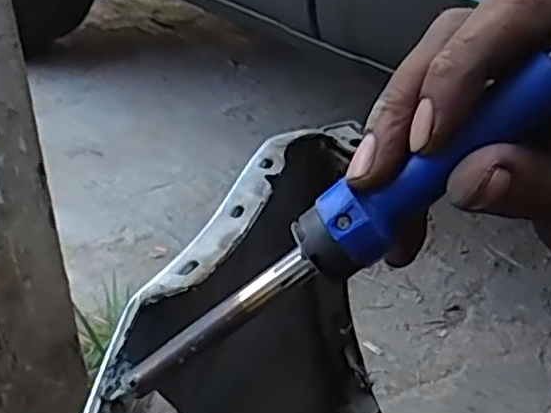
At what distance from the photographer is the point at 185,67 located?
1.586m

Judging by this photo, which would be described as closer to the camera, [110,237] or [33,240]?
[33,240]

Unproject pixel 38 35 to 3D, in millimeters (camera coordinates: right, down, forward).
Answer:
(-539, -381, 1646)

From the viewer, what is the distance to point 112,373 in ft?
0.829

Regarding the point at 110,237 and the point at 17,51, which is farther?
the point at 110,237

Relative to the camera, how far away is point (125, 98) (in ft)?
4.754

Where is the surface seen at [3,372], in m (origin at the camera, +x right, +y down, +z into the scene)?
(-0.249, 0.153, 0.612)

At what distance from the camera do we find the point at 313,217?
218mm

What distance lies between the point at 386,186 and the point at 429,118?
2.4 centimetres

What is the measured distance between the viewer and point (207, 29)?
5.621 feet

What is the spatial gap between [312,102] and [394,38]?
508 millimetres

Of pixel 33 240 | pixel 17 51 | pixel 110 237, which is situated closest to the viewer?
pixel 17 51

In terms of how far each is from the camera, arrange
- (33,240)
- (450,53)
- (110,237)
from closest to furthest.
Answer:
(450,53)
(33,240)
(110,237)

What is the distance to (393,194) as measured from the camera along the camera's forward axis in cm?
20.9

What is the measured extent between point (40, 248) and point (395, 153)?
0.457 metres

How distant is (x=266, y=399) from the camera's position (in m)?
0.493

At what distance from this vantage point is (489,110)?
0.203 meters

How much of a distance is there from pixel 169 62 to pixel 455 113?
148.0cm

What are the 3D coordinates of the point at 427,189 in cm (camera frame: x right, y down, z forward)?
(4.7, -0.5, 20.8)

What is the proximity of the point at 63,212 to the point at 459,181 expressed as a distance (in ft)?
3.142

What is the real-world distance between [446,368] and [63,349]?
498mm

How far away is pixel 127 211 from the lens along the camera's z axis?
1.070 m

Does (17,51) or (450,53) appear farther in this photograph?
(17,51)
